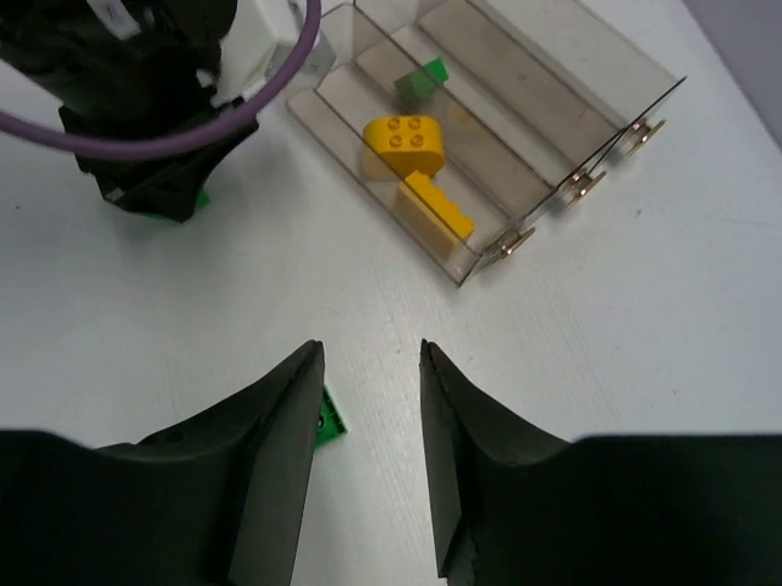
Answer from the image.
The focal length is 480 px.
I need the width of the green lego at column 422, row 82. In centimeters, please. Digits only.

2.3

What's the biggest dimension of the green lego at column 422, row 82 (centimeters)? Digits only.

4.5

How far is the yellow lego at column 406, row 143 located from the green lego at column 422, row 82 (centimeters)? Digits only.

5.4

